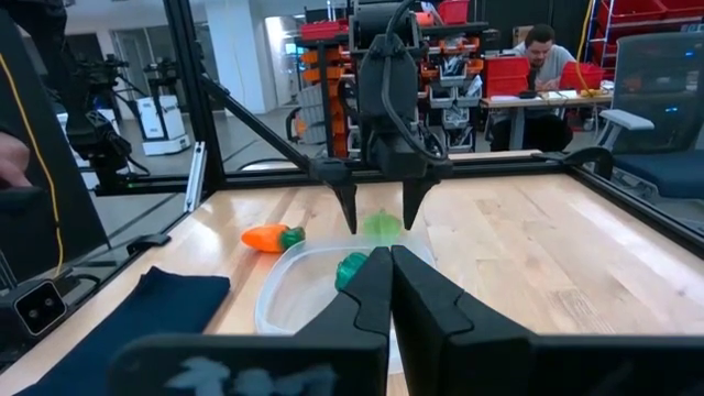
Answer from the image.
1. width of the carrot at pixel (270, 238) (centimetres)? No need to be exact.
4 centimetres.
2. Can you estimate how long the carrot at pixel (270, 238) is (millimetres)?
94 millimetres.
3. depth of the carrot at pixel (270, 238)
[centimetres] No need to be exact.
50 centimetres.
